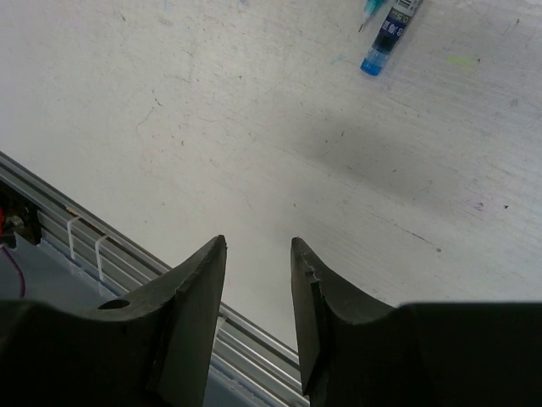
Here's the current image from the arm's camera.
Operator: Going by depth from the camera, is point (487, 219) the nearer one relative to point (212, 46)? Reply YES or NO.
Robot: YES
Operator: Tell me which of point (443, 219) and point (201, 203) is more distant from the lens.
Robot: Point (201, 203)
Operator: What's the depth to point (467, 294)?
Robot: 19.1 cm
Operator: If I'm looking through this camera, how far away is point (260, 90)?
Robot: 19.8 cm
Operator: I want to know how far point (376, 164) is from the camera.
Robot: 18.4 cm
